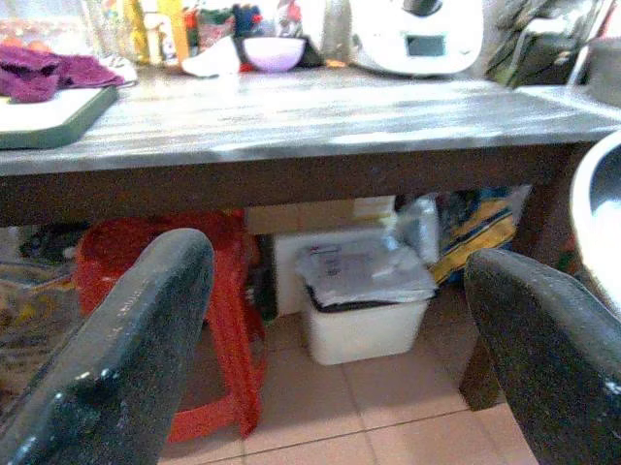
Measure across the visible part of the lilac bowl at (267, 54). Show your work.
Real span: about 12.1 cm
Edge pixels: (246, 54), (302, 54)
Span in the image = 302 - 246 = 56 px
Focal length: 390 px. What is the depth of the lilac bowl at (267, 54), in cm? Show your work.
Distance = focal length * real span / span in the image = 390 * 12.1 / 56 = 84.3 cm
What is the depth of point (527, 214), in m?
0.698
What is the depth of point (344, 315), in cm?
92.4
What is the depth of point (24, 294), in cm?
82.4
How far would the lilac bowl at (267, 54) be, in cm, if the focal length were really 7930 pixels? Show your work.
Distance = focal length * real span / span in the image = 7930 * 12.1 / 56 = 1713.4 cm
